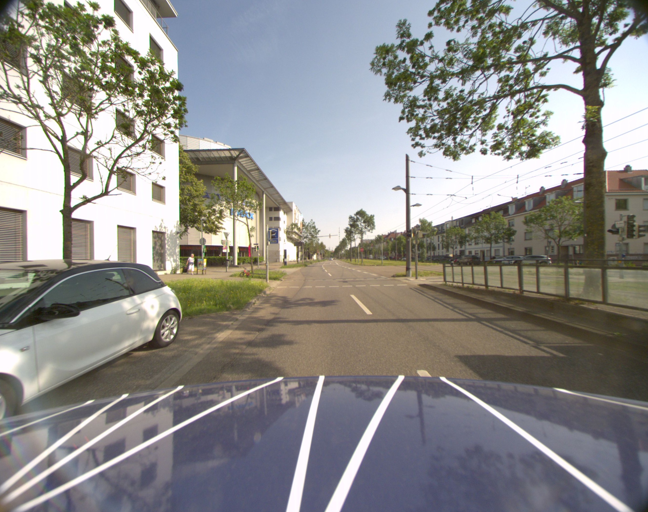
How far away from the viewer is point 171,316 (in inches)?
160

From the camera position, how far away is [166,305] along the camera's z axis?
4066 millimetres

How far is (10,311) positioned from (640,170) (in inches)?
2492

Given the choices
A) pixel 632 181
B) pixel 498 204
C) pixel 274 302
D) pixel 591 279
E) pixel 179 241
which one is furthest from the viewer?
pixel 498 204

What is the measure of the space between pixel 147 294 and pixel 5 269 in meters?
11.1

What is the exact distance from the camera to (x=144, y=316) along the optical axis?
3496 millimetres

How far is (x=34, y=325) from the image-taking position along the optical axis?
230 cm

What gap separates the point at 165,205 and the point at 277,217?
5157 cm

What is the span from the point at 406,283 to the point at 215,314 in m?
10.3

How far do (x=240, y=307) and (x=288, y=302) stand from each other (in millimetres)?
1888

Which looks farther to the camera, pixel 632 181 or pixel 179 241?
pixel 632 181

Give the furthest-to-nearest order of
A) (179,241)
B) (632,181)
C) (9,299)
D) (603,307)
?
1. (632,181)
2. (179,241)
3. (603,307)
4. (9,299)

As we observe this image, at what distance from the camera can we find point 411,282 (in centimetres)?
1376

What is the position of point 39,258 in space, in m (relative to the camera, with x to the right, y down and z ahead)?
(-12.28, 0.12, 10.06)

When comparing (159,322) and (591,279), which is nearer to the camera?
(159,322)

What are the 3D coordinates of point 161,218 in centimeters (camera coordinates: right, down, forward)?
(-1204, -276, 1735)

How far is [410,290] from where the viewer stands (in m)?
10.9

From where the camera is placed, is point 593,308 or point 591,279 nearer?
point 593,308

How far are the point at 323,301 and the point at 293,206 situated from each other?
241ft

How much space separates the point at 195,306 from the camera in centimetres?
697

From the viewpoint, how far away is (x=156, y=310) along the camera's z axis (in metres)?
3.78

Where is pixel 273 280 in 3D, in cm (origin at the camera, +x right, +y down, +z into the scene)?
(-358, 174, 1661)

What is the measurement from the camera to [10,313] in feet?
7.01
